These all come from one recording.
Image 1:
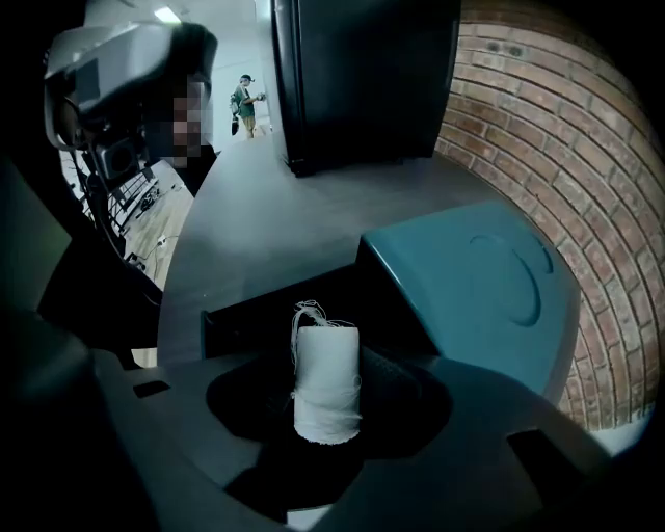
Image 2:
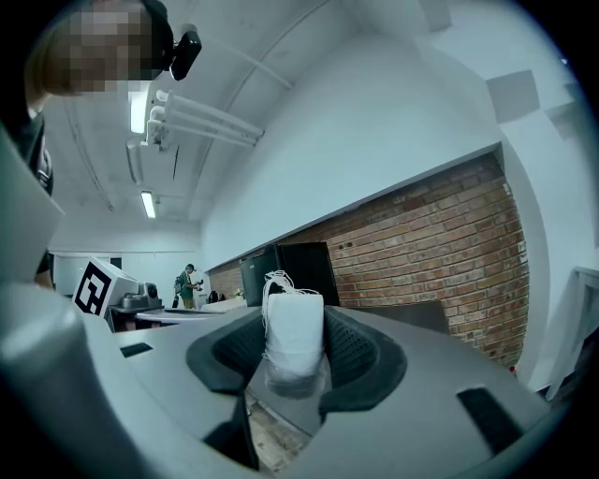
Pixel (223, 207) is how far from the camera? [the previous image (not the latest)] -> 255 mm
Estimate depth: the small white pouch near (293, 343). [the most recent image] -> 81 mm
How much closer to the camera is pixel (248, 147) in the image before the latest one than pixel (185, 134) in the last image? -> 1054 mm
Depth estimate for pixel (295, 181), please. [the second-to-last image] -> 295 mm
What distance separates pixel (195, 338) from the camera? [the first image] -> 124 mm
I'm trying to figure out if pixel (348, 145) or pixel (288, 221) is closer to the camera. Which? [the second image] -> pixel (348, 145)
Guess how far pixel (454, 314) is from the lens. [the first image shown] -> 67 mm
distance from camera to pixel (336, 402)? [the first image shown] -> 74 mm
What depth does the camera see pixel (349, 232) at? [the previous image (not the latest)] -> 203 mm
